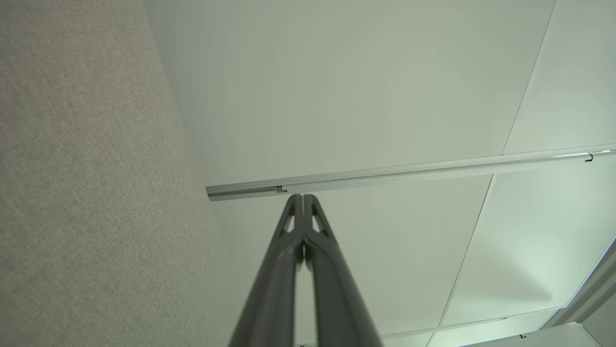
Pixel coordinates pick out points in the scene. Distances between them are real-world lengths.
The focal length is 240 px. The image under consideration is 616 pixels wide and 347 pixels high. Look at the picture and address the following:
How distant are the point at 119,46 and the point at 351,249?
66.3 cm

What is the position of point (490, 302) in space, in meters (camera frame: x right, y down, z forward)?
(0.700, 0.510, 0.865)

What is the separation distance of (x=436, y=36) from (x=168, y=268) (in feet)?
1.734

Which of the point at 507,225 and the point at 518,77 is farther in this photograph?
the point at 507,225

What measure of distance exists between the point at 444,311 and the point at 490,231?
0.433m

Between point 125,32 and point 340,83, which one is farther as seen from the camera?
point 340,83

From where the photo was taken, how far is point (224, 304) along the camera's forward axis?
0.440 metres

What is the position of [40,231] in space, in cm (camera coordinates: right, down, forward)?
(-16.1, 3.9, 13.7)

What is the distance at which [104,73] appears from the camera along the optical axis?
0.204m

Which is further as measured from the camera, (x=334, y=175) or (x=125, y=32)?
(x=334, y=175)

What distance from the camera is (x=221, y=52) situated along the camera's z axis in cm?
41.9

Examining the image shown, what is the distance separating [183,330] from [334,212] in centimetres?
40.9

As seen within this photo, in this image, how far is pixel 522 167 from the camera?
55.3cm

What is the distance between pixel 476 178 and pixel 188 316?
25.54 inches

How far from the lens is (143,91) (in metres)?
0.262

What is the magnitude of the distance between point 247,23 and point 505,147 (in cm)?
59.9

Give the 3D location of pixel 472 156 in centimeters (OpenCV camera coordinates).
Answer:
(38.3, -2.5, 53.7)

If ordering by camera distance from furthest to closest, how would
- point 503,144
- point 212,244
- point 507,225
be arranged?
1. point 507,225
2. point 503,144
3. point 212,244

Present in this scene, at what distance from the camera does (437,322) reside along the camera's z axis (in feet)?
3.081

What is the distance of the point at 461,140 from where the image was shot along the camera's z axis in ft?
1.683

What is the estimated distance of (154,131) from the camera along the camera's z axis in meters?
0.275

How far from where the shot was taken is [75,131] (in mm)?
168

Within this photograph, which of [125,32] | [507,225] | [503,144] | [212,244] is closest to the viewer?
[125,32]
